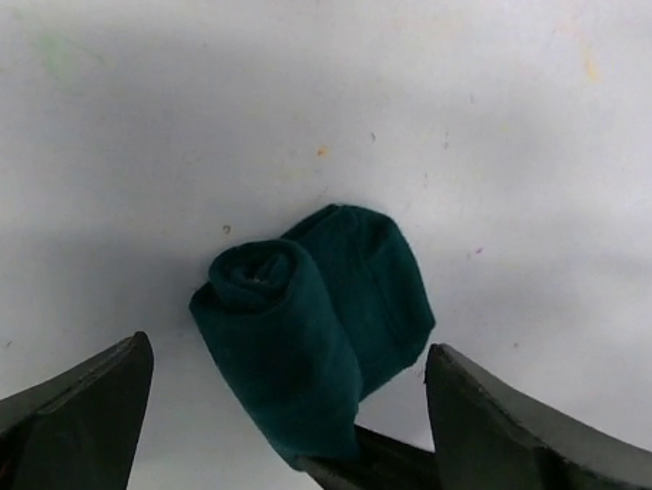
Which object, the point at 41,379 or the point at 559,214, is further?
the point at 559,214

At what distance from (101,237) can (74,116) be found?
0.036 meters

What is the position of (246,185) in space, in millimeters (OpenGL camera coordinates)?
(-27, 20, -191)

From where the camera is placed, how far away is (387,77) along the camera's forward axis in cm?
20.8

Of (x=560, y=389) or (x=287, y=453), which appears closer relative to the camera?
(x=287, y=453)

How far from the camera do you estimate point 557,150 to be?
0.874 ft

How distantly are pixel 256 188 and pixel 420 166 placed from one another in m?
0.071

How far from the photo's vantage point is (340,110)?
0.202 meters

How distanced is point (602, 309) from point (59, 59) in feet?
0.988

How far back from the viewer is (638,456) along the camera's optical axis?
7.7 cm

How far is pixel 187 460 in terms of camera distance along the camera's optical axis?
8.21 inches

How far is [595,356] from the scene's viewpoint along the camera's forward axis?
0.336 metres

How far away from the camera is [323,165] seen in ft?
0.670

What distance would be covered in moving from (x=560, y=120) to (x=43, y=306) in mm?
226

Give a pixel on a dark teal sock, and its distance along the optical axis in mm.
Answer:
(315, 314), 183 mm

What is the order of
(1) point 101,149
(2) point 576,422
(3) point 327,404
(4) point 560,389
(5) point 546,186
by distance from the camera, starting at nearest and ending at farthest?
(2) point 576,422, (1) point 101,149, (3) point 327,404, (5) point 546,186, (4) point 560,389

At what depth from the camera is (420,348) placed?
24.4 cm

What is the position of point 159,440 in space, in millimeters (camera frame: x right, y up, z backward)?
(-61, -71, -200)
